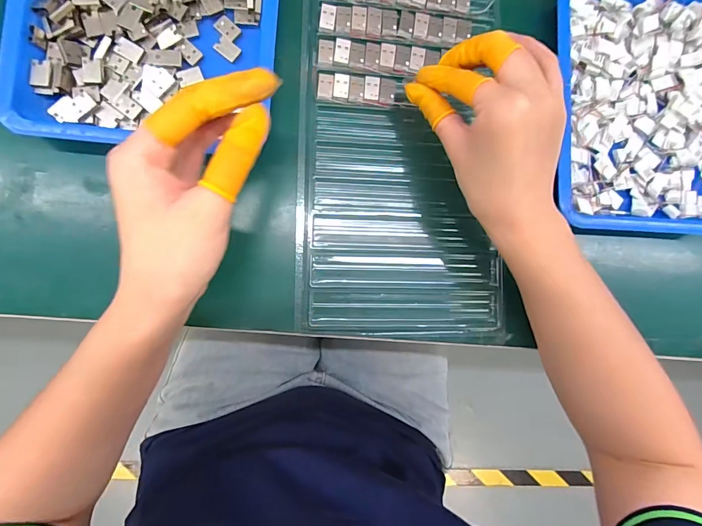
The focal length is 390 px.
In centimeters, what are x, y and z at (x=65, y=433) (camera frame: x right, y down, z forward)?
(-16.6, 9.8, 23.0)

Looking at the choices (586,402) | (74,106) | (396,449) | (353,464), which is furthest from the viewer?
(396,449)

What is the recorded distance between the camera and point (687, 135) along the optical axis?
13.07 inches

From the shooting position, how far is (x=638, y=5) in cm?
32.6

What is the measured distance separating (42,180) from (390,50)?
275 millimetres

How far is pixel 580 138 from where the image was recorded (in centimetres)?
31.7

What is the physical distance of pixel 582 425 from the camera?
304 mm

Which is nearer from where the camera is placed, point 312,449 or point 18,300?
point 18,300

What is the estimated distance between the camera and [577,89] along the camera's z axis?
313mm

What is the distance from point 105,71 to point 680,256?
493mm

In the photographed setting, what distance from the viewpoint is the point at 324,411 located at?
431 millimetres

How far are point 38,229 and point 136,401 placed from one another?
0.140 metres

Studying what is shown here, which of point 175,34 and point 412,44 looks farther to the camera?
point 412,44

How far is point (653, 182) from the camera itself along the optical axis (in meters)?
0.325

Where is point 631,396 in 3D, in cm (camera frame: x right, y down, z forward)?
(19.3, 9.1, 26.9)

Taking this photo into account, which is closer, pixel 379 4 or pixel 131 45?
pixel 131 45

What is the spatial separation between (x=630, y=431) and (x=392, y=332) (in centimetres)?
17.9

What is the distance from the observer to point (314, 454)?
328 millimetres

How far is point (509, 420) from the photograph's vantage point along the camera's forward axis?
3.833 ft

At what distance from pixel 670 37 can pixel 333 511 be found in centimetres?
47.2

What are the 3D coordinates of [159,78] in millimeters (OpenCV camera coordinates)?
(-137, -132, 270)

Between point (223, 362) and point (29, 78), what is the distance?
1.017ft

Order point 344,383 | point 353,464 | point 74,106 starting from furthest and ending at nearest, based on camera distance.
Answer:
point 344,383
point 353,464
point 74,106
